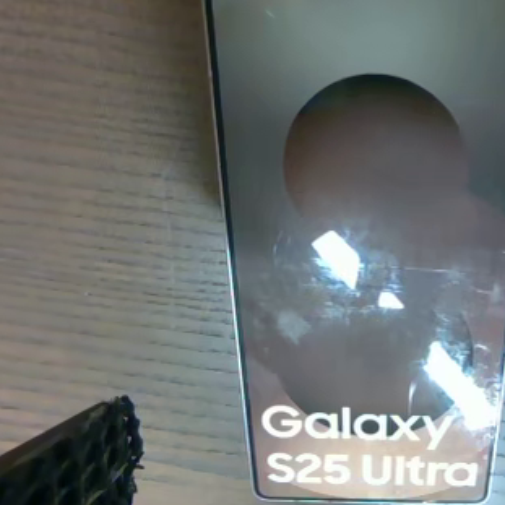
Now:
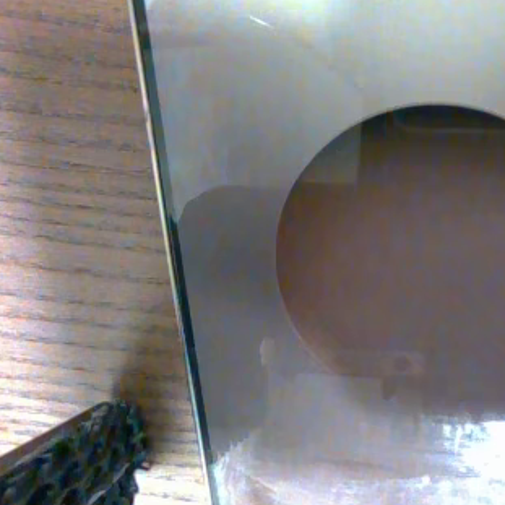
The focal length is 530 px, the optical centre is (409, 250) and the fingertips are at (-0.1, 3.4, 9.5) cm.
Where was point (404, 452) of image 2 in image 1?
[358, 291]
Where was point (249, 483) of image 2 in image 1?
[262, 312]
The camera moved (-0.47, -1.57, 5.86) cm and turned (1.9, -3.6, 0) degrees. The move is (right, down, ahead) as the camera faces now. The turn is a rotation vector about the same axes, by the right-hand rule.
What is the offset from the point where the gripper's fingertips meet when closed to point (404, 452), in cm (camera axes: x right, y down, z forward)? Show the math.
In image 1: (358, 291)
Lens distortion: small
With the camera's turn undone = (358, 291) rotated by (-1.9, 3.6, 0) degrees = (391, 309)
Parallax in y = 309 - 452 = -143 px
Pixels from centre = 309 - 250 = 59 px
Depth = (focal length * move down - pixels from centre * move ahead) / parallax = (530 * (-1.57) - 59 * 5.86) / (-143) = (-832.1 - 345.74) / (-143) = -1177.84 / (-143) = 8.2 cm
Right of the camera = (x - centre x) * depth / focal length = (404 - 409) * 8.2 / 530 = -0.1 cm
Down from the camera = (y - centre y) * depth / focal length = (452 - 250) * 8.2 / 530 = 3.1 cm
From the fingertips = (right, down, depth) - fingertips = (-0.1, 3.1, 8.2) - (-0.1, 3.4, 9.5) = (0.0, -0.3, -1.3) cm
Between the fingers? yes
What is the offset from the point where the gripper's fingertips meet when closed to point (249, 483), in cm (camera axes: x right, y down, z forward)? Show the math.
In image 1: (262, 312)
Lens distortion: small
With the camera's turn undone = (262, 312) rotated by (-1.9, 3.6, 0) degrees = (297, 329)
Parallax in y = 329 - 483 = -154 px
Pixels from centre = 329 - 250 = 79 px
Depth = (focal length * move down - pixels from centre * move ahead) / parallax = (530 * (-1.57) - 79 * 5.86) / (-154) = (-832.1 - 462.94) / (-154) = -1295.04 / (-154) = 8.4 cm
Right of the camera = (x - centre x) * depth / focal length = (249 - 409) * 8.4 / 530 = -2.5 cm
Down from the camera = (y - centre y) * depth / focal length = (483 - 250) * 8.4 / 530 = 3.7 cm
From the fingertips = (right, down, depth) - fingertips = (-2.5, 3.7, 8.4) - (-0.1, 3.4, 9.5) = (-2.4, 0.3, -1.1) cm
Between the fingers? maybe
